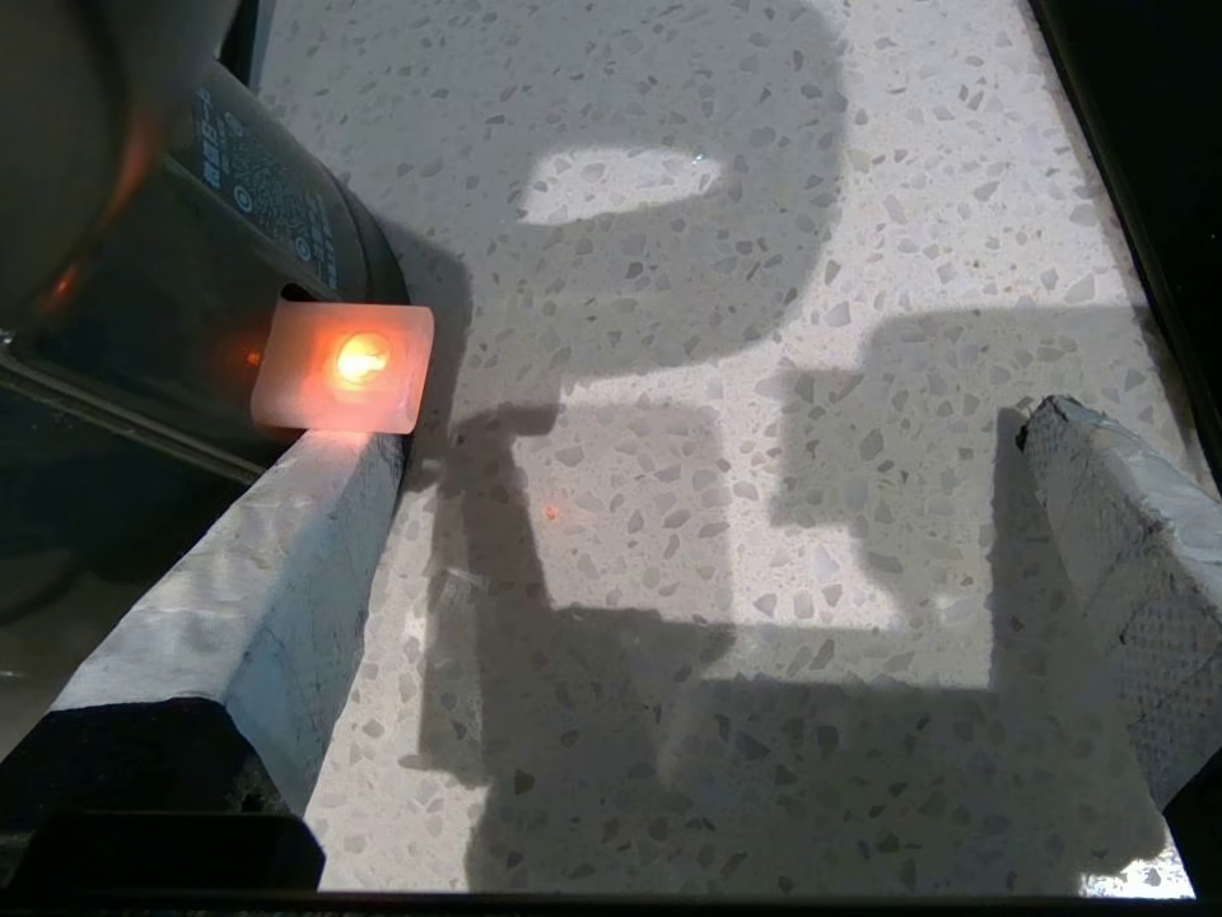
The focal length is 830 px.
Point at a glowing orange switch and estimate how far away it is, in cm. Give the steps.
Position in the image: (349, 348)
Edge pixels: (259, 361), (427, 371)
Apparent span = √((427 - 259)² + (371 - 361)²) = 168 px
Physical span ≈ 2.1 cm
Depth = focal length · physical span / apparent span = 830 · 2.1 / 168 = 10.4 cm
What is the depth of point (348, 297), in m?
0.13
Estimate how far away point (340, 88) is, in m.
0.18
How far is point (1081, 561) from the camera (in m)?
0.11
